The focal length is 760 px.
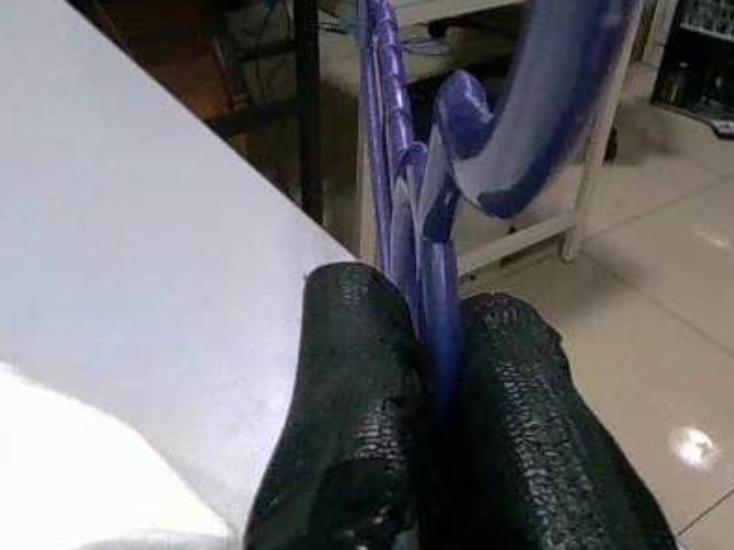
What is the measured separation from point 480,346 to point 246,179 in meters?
0.319

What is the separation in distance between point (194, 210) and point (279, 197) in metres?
0.042

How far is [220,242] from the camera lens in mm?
335

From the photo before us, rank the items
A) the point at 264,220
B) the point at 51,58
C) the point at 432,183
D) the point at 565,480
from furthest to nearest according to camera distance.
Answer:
the point at 51,58
the point at 264,220
the point at 432,183
the point at 565,480

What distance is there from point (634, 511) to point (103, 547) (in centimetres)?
14.4

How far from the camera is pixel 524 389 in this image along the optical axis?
6.9 cm

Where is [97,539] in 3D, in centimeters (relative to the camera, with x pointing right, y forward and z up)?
(-6.2, 17.2, -6.0)

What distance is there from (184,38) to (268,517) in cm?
90.4

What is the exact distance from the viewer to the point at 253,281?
314 millimetres

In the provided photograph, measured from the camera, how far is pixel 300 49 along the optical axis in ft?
2.924

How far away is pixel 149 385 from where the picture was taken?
0.855 feet

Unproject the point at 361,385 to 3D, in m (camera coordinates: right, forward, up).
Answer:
(-0.001, 0.067, -0.010)

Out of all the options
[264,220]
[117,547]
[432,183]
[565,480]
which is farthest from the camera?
[264,220]

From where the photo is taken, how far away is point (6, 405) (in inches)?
8.97

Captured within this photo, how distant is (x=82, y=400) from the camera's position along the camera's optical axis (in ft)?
0.825

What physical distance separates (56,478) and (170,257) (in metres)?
0.147

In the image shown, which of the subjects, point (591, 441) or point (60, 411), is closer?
point (591, 441)

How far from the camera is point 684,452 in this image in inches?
44.18

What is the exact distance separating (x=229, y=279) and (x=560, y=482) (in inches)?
10.36

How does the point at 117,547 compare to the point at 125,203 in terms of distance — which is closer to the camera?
the point at 117,547

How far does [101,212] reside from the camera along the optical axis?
350 millimetres

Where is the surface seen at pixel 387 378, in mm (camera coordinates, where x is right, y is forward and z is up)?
(2, 69, -9)

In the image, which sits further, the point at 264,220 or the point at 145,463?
the point at 264,220
